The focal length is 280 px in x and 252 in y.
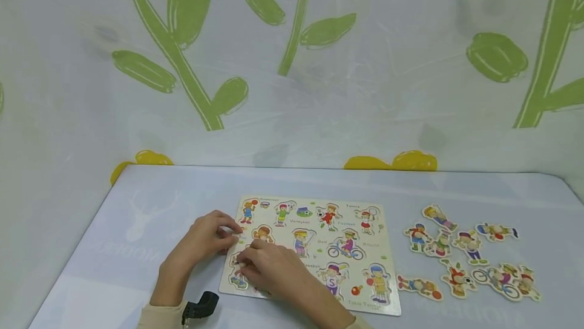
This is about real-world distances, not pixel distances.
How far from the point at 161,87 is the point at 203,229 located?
315 mm

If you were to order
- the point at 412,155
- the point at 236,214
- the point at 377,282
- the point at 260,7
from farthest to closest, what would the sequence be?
the point at 412,155 → the point at 236,214 → the point at 377,282 → the point at 260,7

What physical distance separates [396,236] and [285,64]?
410mm

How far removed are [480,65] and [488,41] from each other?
0.044m

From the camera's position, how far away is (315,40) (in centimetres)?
47.1

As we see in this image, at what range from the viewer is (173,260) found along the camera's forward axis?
43.0cm

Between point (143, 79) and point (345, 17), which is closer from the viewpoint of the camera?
point (345, 17)

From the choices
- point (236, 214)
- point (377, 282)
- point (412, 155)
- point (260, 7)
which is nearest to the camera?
point (260, 7)

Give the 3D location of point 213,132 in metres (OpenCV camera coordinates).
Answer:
(-0.176, -0.080, 0.615)

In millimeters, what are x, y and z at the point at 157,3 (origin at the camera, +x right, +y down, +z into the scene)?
(-211, -282, 415)

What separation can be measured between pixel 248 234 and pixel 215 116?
27.7cm

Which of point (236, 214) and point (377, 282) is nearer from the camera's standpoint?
point (377, 282)

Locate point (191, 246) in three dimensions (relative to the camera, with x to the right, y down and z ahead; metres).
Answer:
(-0.163, 0.147, 0.449)

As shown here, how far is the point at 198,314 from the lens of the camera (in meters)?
0.425

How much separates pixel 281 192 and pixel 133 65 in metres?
0.412

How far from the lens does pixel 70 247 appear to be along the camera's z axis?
525 millimetres

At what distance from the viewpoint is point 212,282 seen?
19.56 inches

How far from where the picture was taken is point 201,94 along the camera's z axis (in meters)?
0.542

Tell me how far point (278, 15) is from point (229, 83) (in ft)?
0.522

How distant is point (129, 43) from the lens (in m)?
0.461

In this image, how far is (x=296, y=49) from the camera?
1.582 feet

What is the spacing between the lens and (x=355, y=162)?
2.226ft
